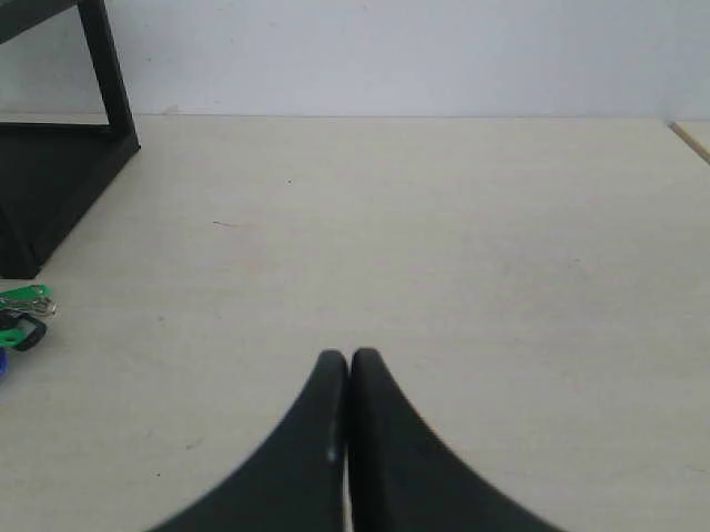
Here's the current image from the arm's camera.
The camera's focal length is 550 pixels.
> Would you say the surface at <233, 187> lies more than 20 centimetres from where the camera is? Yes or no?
yes
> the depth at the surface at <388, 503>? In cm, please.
6.4 centimetres
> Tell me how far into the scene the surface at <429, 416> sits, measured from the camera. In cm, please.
31.5 centimetres
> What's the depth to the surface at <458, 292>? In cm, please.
40.4 centimetres
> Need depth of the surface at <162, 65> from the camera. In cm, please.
64.3 centimetres
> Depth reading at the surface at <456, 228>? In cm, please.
47.3 centimetres
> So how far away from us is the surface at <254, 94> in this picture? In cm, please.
66.1 centimetres
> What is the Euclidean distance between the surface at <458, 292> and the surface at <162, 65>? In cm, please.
45.5 centimetres
